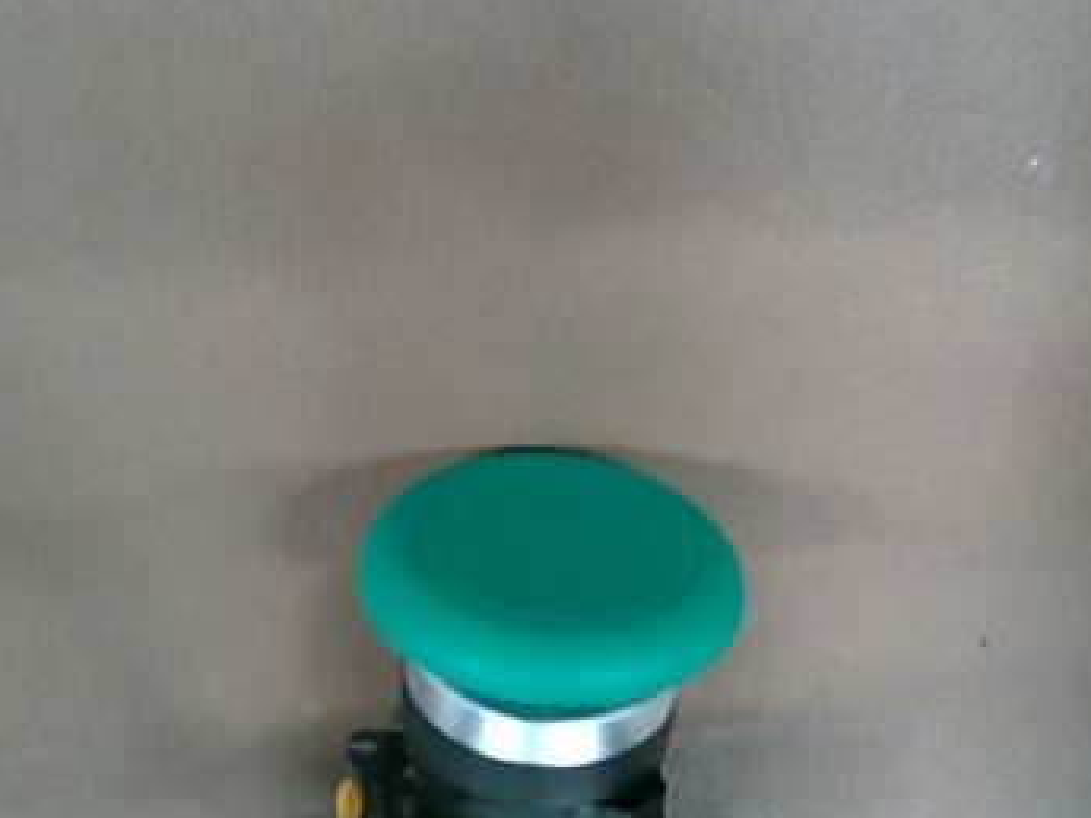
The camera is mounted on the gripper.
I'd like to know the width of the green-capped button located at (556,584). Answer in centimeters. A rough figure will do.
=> I'd estimate 4 centimeters.
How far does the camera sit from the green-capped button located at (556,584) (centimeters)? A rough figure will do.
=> It's 12 centimeters away.
